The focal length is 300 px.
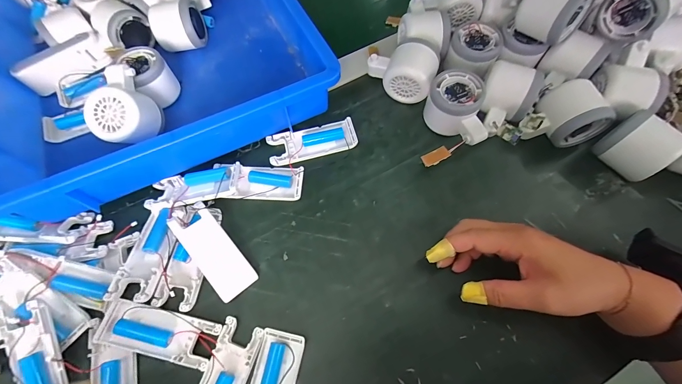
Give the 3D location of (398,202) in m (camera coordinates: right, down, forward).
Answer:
(0.064, 0.012, 0.341)

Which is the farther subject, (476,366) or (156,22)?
(156,22)

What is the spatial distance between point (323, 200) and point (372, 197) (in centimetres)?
5.5

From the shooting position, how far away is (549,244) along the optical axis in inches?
9.93

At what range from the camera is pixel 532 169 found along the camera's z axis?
345 mm

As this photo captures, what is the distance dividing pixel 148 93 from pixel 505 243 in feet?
1.354

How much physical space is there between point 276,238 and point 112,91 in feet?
0.747

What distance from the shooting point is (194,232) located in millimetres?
308

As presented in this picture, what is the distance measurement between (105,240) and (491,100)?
1.500 ft

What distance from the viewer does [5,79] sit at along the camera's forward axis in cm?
35.8

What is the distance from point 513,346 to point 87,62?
594 mm

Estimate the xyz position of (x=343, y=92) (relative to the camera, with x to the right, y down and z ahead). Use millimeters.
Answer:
(4, -132, 405)

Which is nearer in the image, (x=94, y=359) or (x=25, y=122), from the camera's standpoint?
(x=94, y=359)

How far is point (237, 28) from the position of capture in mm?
447

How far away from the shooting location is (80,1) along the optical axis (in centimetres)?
40.8

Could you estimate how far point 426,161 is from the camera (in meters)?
0.338

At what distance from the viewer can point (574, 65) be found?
35.0 cm

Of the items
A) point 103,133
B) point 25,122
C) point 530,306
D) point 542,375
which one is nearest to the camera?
point 530,306

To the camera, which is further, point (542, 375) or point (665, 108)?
point (665, 108)

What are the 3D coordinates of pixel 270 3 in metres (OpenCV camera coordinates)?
(-0.108, -0.287, 0.462)

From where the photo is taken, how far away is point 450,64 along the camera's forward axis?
1.256 feet

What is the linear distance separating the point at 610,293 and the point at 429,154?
19.3cm

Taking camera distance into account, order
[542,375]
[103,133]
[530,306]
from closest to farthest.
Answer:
[530,306] < [542,375] < [103,133]
